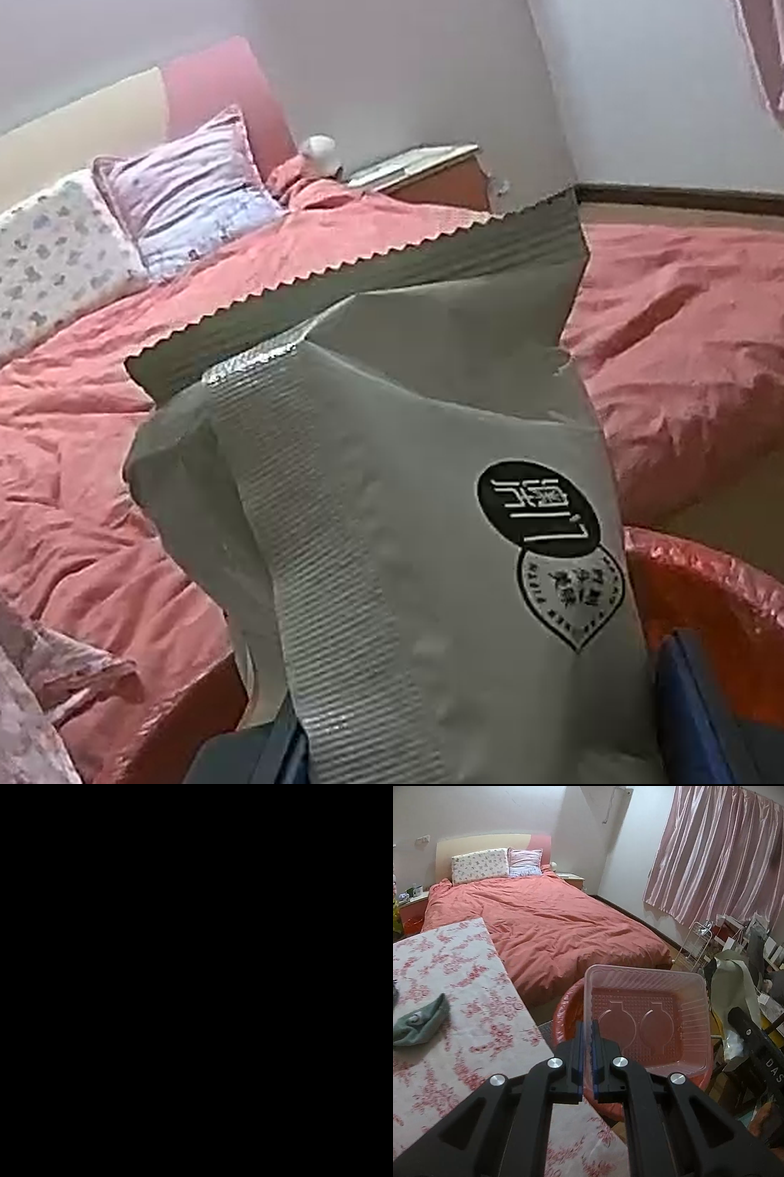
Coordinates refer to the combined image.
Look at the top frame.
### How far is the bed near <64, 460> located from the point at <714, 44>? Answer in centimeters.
About 222 centimeters

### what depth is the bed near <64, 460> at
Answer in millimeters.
About 1354 millimeters

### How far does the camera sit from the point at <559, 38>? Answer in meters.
About 2.99 meters

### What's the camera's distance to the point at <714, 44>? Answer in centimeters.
About 246 centimeters

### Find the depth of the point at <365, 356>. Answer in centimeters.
About 13 centimeters

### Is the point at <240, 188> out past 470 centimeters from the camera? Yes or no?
No

